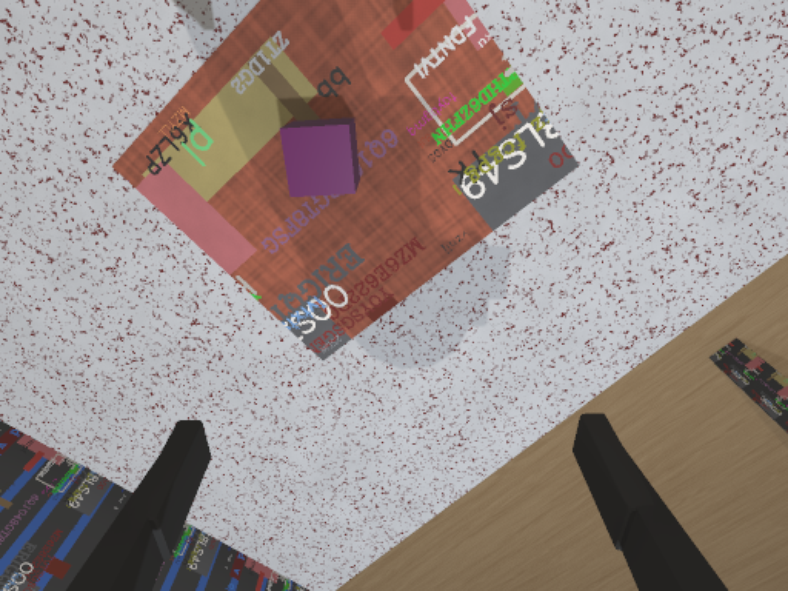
(1) How far are you from the cube? Measure from the fingertips. Measure in inches. Reply in plain English.
Solution: Close to 11.0in.
(2) Which way and how far, horizontally and vertically, to line the fingers up with point (557, 6)? Measure in inches. Reply in plain English.
Solution: Approximately 5.1in right and 4.5in up.
(3) Along the gripper frame's vertical axis, how far is point (733, 157) from where the gripper points? Measure in inches. Reply in plain English.
Solution: Roughly 0.1in up.
